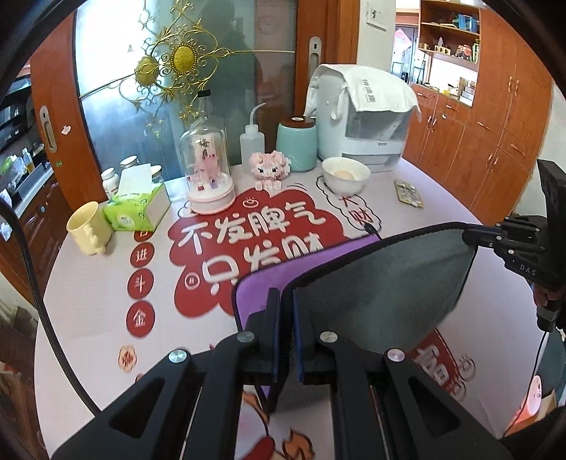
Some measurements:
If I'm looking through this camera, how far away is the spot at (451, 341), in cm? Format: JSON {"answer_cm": 24.0}
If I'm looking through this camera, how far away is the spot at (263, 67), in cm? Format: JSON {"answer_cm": 44.9}
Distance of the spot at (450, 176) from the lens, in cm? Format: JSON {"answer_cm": 151.3}
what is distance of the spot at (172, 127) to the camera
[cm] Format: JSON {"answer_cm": 48.7}
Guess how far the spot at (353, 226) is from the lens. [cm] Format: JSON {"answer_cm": 42.0}
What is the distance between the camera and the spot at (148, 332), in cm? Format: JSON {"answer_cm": 25.5}
